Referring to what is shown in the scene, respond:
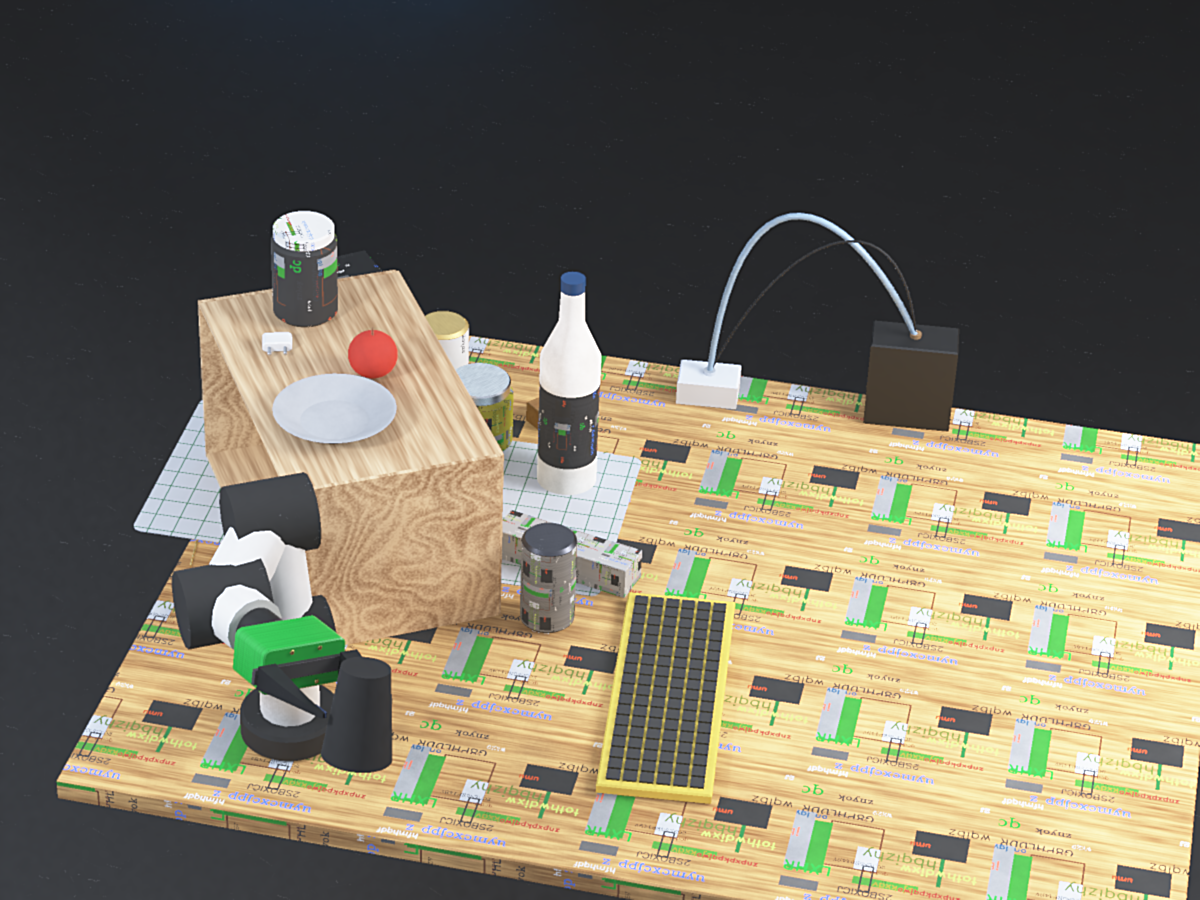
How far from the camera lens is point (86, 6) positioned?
6474 millimetres

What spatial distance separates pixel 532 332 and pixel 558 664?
1.909 meters

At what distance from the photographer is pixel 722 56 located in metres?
6.387

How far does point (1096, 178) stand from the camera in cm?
602.3

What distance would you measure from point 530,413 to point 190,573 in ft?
2.633

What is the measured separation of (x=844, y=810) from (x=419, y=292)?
7.643ft

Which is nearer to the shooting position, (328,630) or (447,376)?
(328,630)

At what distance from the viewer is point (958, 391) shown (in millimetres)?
5390

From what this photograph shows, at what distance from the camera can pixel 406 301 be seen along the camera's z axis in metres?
3.854

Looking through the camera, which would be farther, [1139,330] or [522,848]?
[1139,330]

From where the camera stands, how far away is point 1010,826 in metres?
3.441

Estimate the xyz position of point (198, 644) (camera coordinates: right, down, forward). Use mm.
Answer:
(-436, 211, 3351)

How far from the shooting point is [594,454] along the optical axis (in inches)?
154.24

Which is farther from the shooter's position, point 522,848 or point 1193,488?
point 1193,488

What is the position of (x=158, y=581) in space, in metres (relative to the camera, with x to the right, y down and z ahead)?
(-0.697, 0.207, 4.869)

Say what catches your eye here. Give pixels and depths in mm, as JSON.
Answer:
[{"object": "can", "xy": [548, 577], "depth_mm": 3644}, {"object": "cup", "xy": [360, 718], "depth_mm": 3134}]

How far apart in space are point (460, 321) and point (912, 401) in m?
0.602

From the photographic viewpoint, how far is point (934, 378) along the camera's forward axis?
13.218 ft
